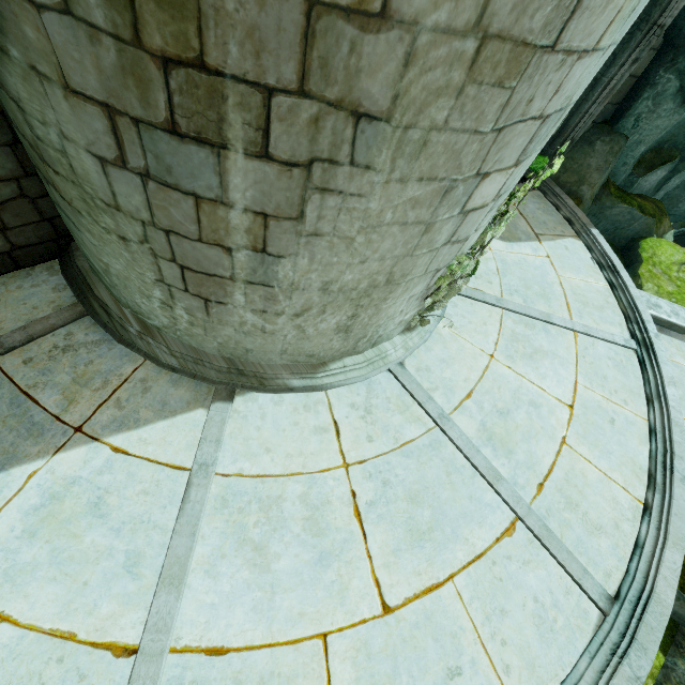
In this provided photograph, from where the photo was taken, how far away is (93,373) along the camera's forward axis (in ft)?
12.9

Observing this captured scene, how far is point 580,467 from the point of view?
189 inches

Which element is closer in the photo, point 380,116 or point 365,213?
point 380,116

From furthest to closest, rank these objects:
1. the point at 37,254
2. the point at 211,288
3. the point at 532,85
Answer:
the point at 37,254 > the point at 211,288 > the point at 532,85

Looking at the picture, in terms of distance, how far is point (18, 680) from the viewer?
2645 mm

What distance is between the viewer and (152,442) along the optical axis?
12.2 feet

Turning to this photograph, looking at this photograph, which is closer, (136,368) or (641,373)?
(136,368)

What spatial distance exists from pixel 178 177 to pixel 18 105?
1.32 m

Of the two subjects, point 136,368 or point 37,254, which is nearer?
point 136,368

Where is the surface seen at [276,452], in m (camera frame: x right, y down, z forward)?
(-0.76, 1.27, 3.96)

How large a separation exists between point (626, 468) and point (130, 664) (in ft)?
20.7

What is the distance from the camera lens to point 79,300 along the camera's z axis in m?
4.31

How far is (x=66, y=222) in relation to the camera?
3625 millimetres

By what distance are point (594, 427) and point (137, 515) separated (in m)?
6.15

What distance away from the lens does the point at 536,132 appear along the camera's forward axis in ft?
8.48

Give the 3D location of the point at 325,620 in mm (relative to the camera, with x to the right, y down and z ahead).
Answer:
(-158, 2650, 3268)

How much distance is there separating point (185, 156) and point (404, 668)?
15.1 ft

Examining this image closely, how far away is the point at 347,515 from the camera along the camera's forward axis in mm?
3785

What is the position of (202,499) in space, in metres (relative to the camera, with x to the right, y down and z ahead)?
(-1.43, 1.61, 3.51)

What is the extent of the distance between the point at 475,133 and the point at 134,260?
2972 mm

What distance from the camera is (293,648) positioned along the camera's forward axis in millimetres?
3111

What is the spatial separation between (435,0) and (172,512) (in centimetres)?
430

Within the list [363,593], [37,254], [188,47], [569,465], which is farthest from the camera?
[569,465]
